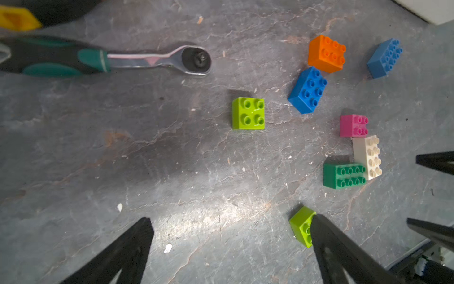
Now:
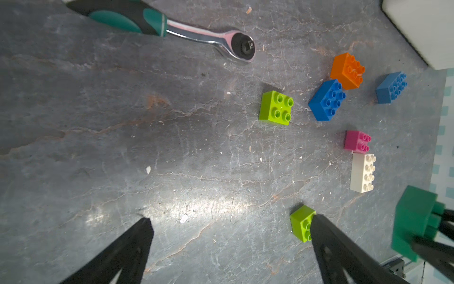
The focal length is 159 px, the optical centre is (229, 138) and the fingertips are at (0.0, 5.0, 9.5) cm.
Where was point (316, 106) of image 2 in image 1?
[295, 100]
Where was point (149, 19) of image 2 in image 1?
[85, 60]
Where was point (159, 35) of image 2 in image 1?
[103, 71]
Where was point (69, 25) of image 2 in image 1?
[10, 85]
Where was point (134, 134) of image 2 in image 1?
[98, 175]
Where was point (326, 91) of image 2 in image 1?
[304, 82]
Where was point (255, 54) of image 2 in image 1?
[213, 63]
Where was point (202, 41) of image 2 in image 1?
[149, 66]
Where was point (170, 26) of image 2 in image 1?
[113, 60]
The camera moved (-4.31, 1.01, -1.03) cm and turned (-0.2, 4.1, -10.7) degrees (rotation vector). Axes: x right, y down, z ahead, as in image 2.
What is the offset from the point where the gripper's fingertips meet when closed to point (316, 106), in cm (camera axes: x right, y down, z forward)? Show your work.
Same point in image 1: (295, 100)
Lens distortion: small
With the camera's turn undone = (295, 100) rotated by (0.2, -4.1, 10.7) degrees = (288, 112)
Disparity in x = 288 - 316 = -28 px
Pixels from centre = 288 - 229 = 59 px
Depth = (focal length × move right - pixels from centre × move ahead) / disparity = (159 × (-4.31) - 59 × (-1.03)) / (-28) = (-685.29 - (-60.77)) / (-28) = -624.52 / (-28) = 22.3 cm
Right of the camera ≈ 12.2 cm
Down from the camera ≈ -4.1 cm
Offset = (right, down, depth) - fingertips = (12.2, -4.1, 22.3) - (0.0, 5.0, 9.5) = (12.2, -9.1, 12.8) cm
If I closed now, would that point be between the fingertips? no
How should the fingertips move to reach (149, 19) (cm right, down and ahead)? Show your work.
Same point in image 1: (85, 60)
Lens distortion: small
With the camera's turn undone = (85, 60) rotated by (0.2, -4.1, 10.7) degrees = (81, 26)
Disparity in x = 81 - 149 = -68 px
Pixels from centre = 81 - 229 = -148 px
Depth = (focal length × move right - pixels from centre × move ahead) / disparity = (159 × (-4.31) - (-148) × (-1.03)) / (-68) = (-685.29 - 152.44) / (-68) = -837.73 / (-68) = 12.3 cm
Right of the camera ≈ -6.3 cm
Down from the camera ≈ -8.6 cm
Offset = (right, down, depth) - fingertips = (-6.3, -8.6, 12.3) - (0.0, 5.0, 9.5) = (-6.3, -13.6, 2.8) cm
If I closed now, would that point be between the fingertips? no
